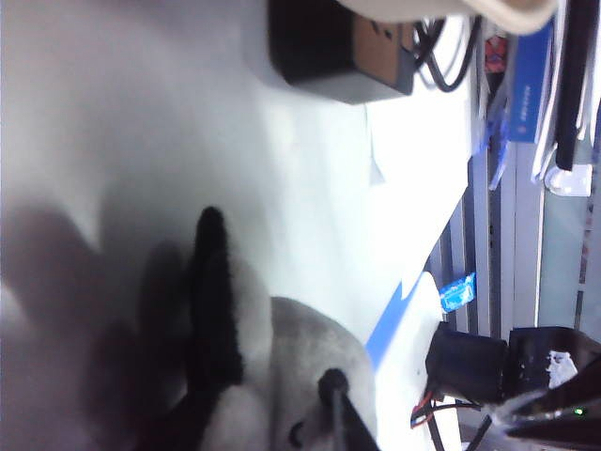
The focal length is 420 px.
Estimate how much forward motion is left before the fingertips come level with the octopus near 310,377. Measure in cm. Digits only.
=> 1.2
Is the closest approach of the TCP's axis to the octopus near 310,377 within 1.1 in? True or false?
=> True
